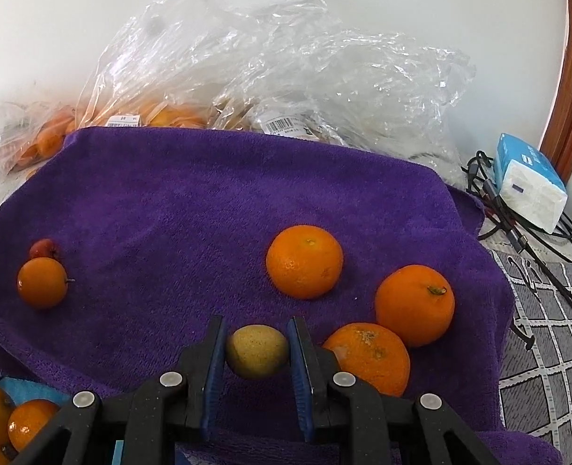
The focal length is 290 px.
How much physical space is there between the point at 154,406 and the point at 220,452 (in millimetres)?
32

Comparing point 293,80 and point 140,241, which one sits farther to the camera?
point 293,80

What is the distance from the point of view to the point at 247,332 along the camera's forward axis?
105 millimetres

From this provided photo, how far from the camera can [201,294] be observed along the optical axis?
0.15 m

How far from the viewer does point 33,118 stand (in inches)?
9.24

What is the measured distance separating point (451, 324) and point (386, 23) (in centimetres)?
34.0

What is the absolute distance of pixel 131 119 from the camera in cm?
25.8

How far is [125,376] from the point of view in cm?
10.8

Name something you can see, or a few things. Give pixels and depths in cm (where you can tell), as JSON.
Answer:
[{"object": "small red fruit", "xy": [43, 249], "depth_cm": 13.5}, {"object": "blue-and-white tissue pack", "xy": [531, 180]}, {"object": "towel", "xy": [205, 213], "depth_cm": 19.6}]

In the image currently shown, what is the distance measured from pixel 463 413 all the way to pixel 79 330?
196 millimetres

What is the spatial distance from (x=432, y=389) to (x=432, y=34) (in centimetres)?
38.7

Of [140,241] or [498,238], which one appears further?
[498,238]

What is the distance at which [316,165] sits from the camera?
0.728ft

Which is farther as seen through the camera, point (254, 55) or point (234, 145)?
point (254, 55)

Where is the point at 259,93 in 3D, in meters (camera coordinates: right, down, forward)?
(-0.024, -0.139, 0.266)

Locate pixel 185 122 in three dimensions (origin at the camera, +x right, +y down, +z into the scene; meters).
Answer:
(-0.099, -0.114, 0.267)

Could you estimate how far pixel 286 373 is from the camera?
12.0 cm

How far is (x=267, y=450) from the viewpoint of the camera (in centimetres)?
7.2
